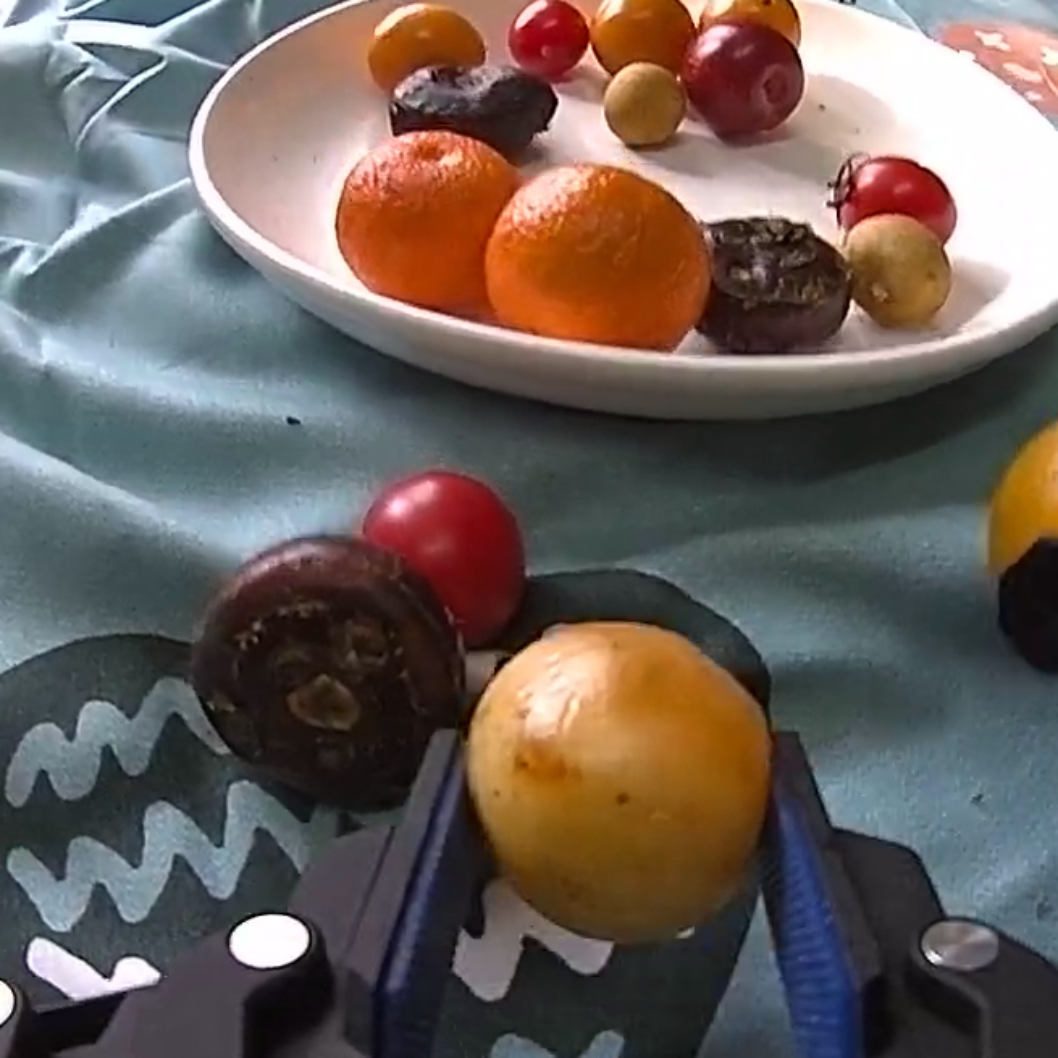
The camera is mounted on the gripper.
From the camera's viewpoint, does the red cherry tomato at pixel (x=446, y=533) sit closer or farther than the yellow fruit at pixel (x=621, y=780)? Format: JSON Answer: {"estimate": "farther"}
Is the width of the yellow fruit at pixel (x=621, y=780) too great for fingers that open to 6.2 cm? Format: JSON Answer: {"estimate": false}
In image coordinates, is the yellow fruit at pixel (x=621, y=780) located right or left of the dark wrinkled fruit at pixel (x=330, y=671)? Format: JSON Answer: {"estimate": "right"}
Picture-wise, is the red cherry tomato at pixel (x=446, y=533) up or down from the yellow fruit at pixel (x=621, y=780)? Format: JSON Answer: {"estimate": "up"}
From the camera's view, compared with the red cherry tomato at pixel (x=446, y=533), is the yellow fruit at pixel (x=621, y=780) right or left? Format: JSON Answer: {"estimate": "right"}
